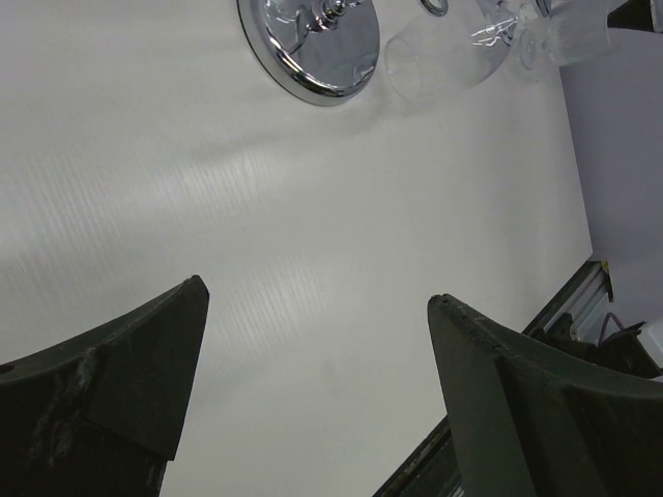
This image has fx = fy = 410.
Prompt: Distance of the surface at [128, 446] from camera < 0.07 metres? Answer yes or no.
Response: No.

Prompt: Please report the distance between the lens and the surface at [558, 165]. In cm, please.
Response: Approx. 70.8 centimetres.

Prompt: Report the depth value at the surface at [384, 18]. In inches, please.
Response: Approx. 17.1 inches.

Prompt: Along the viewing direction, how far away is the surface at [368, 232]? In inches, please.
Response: Approx. 16.0 inches.

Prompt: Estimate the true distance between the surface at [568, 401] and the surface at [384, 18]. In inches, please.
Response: Approx. 18.3 inches.

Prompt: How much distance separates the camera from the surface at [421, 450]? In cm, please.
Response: Approx. 44.6 centimetres.

